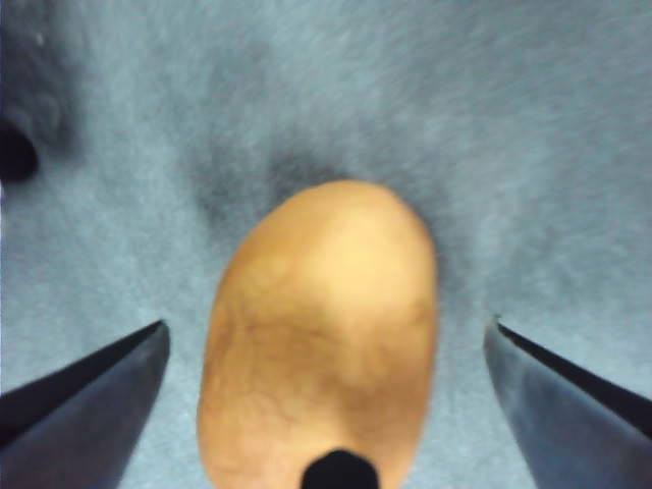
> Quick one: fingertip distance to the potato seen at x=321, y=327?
0.031m
